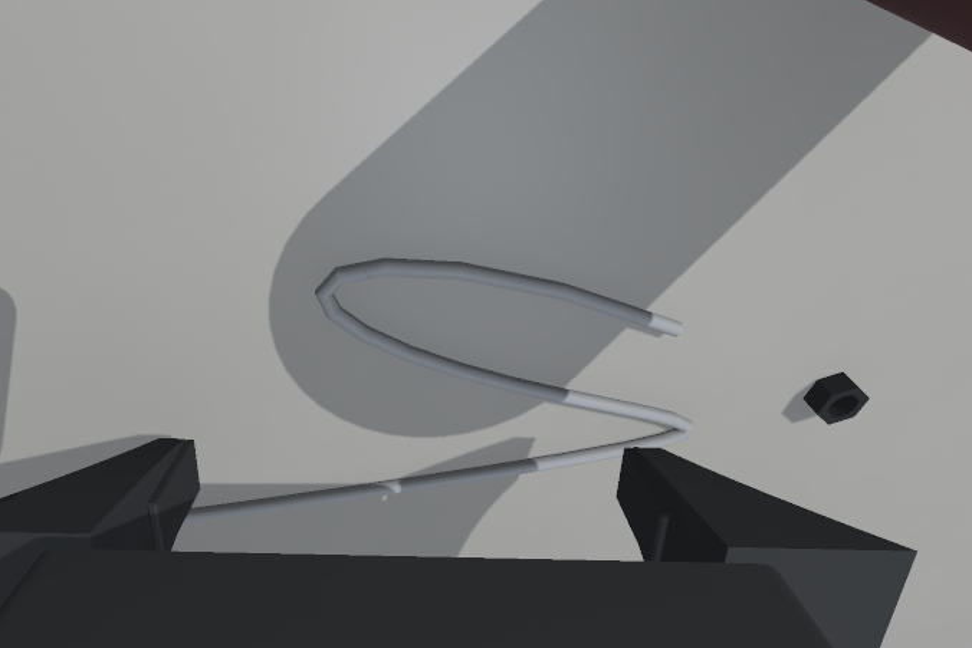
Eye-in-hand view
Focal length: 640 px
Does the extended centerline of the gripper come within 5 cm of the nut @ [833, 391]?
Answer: No.
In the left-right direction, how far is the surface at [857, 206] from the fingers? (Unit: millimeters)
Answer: 104 mm to the right.
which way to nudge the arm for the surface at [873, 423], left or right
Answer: Right.
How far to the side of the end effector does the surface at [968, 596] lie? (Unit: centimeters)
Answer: 24.6 cm to the right.
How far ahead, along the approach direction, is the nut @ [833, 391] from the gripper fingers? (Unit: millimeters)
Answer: 30 mm.
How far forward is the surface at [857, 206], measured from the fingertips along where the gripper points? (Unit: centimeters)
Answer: 2.0 cm.
